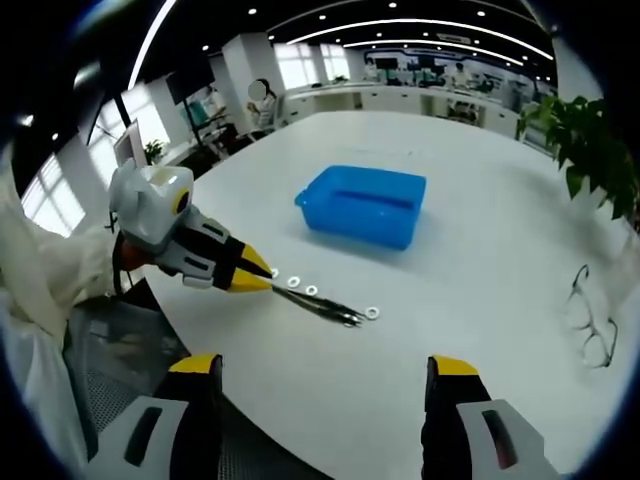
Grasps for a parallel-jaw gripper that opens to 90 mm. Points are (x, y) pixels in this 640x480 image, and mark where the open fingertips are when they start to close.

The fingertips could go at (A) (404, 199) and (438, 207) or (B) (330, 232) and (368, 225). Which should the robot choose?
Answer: A

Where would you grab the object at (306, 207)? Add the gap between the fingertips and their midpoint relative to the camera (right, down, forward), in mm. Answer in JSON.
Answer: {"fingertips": [[402, 206], [438, 212]], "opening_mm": 54, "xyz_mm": [137, -65, 268]}

